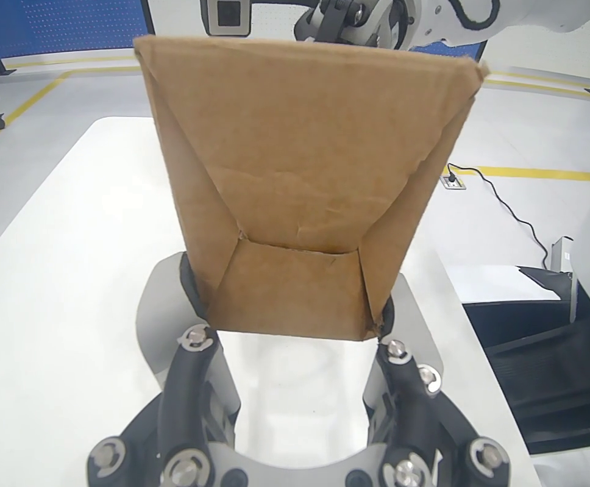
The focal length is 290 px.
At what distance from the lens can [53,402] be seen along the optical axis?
0.777 ft

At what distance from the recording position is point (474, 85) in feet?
0.225

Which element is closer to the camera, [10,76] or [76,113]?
[76,113]

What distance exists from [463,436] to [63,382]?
0.327m

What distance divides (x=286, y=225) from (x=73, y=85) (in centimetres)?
325.7

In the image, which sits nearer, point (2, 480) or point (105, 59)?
point (2, 480)

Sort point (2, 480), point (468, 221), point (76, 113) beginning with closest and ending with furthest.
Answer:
point (2, 480) → point (468, 221) → point (76, 113)

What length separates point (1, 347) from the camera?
0.269 meters

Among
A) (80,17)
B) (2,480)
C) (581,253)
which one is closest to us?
(2,480)

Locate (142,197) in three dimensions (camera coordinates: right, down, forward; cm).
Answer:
(-23.1, -7.0, 45.2)

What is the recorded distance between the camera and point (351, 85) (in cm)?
7.1

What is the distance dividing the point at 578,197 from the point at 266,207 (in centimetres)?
227.3

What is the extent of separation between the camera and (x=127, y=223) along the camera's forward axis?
40.9 cm

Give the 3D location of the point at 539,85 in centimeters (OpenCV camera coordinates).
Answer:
(244.3, -159.7, 288.9)

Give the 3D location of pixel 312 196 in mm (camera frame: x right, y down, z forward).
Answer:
(5, -14, 87)

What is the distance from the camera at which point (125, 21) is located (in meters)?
2.549

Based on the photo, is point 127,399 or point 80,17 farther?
point 80,17

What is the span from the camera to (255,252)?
0.102 meters

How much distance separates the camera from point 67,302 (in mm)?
314

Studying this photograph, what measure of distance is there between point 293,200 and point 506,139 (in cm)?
255.6

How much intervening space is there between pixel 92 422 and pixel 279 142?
0.287m

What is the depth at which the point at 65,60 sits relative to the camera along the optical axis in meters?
2.722

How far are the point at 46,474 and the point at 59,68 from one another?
3713 mm
